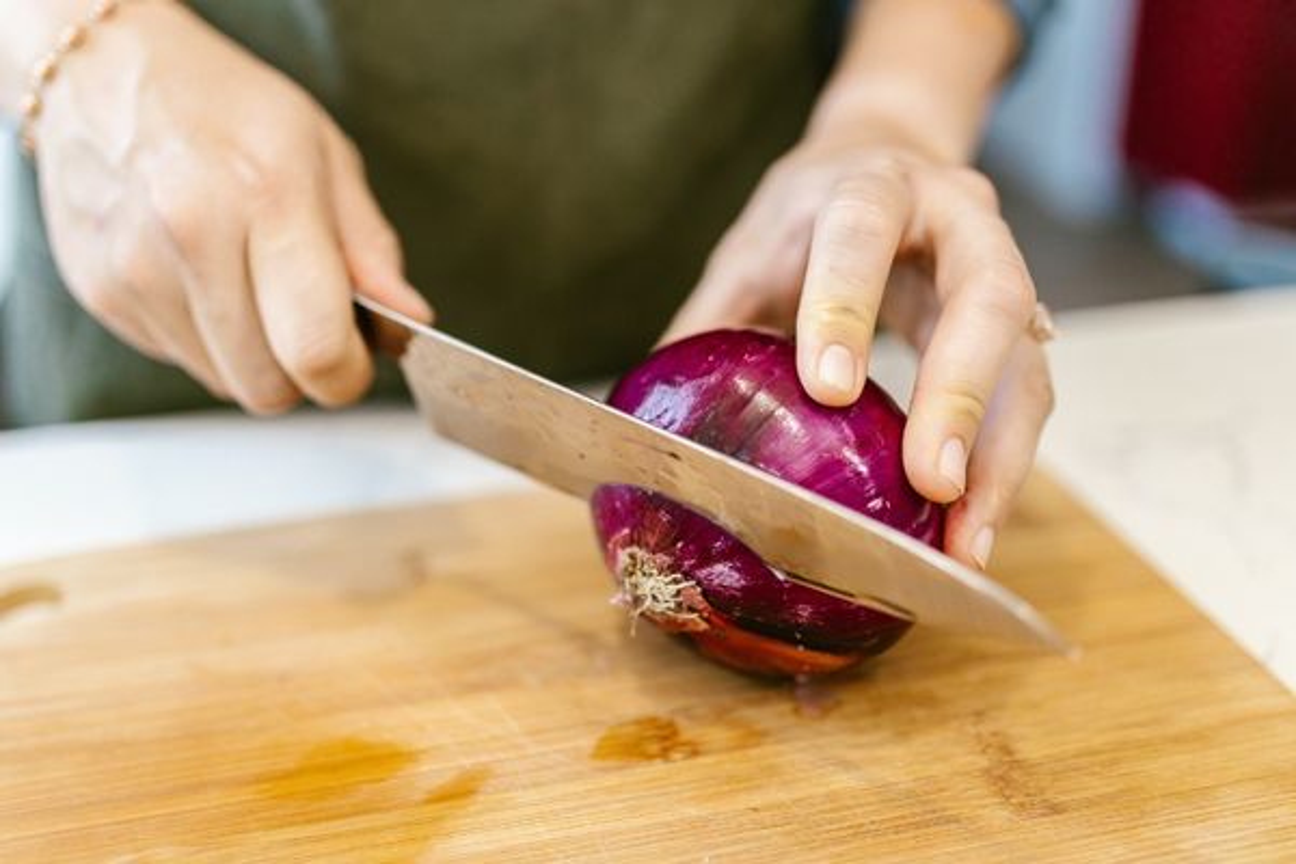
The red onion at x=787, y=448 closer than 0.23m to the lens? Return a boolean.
False
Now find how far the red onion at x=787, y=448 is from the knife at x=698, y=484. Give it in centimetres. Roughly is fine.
2
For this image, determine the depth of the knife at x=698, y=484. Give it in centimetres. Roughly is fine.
49
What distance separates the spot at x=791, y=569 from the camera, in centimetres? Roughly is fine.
50
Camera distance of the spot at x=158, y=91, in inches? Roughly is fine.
22
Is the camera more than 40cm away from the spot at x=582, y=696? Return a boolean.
True
